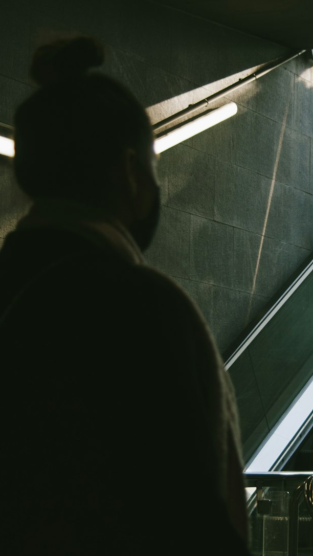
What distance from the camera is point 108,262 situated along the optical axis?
3.34ft

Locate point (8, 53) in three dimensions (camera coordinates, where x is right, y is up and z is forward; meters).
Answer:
(-0.83, 1.25, 5.72)

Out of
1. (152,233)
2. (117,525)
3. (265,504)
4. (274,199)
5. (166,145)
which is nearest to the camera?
(117,525)

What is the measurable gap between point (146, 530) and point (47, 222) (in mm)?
361

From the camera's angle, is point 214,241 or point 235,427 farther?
point 214,241

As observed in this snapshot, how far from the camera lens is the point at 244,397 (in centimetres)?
714

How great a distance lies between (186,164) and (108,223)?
20.6 ft

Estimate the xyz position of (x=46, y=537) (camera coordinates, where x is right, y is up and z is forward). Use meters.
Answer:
(-0.11, -0.26, 0.99)

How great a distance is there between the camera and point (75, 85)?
3.79ft

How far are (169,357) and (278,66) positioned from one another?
780 cm

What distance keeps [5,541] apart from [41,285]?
10.4 inches

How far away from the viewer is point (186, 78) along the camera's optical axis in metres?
7.39

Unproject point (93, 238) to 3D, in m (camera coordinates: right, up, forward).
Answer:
(-0.07, 0.04, 1.09)

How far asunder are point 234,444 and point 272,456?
613cm

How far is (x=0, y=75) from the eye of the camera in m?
5.67

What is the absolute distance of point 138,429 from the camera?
3.12 ft

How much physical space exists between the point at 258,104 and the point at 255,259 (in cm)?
128

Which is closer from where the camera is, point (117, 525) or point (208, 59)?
point (117, 525)

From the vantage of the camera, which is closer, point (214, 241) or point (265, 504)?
point (265, 504)

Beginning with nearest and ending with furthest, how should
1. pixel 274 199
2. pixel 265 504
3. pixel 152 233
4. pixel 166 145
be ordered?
pixel 152 233
pixel 265 504
pixel 166 145
pixel 274 199

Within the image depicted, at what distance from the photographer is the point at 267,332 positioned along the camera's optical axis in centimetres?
766

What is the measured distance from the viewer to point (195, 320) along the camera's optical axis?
3.33 ft

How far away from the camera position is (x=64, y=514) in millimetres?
983
